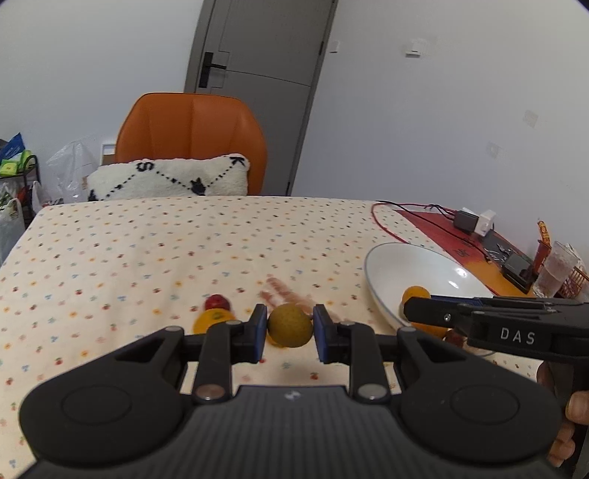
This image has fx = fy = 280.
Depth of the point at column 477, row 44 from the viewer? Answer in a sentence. The depth is 711mm.
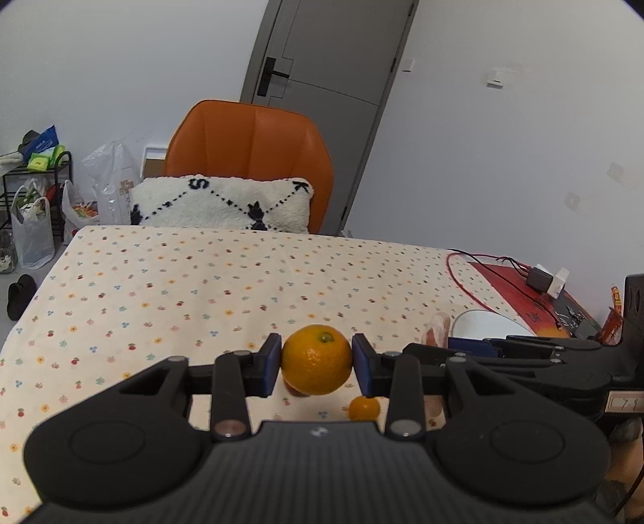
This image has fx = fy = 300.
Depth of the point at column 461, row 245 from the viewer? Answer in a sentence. The depth is 1196mm.
